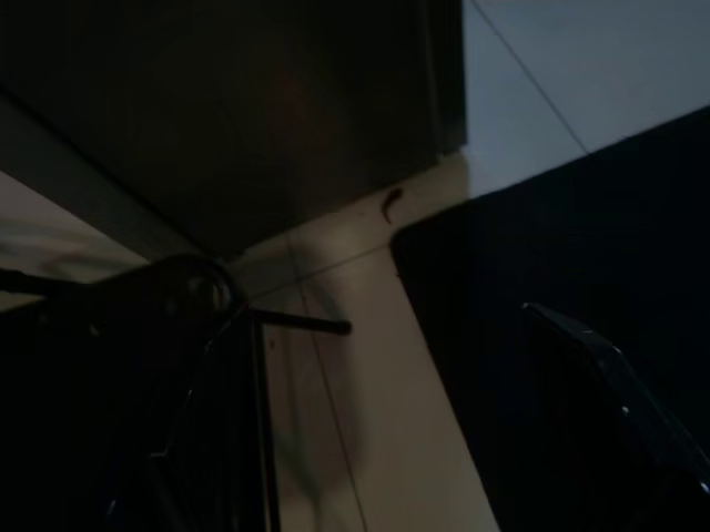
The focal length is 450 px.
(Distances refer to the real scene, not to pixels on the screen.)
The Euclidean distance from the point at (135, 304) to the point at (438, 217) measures 57.1 cm.
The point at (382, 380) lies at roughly 75.9 cm from the camera.
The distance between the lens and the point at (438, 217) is 84.4 cm.
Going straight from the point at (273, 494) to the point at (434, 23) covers 66.5 cm.
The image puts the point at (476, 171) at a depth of 87.0 cm.
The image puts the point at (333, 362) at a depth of 79.5 cm.
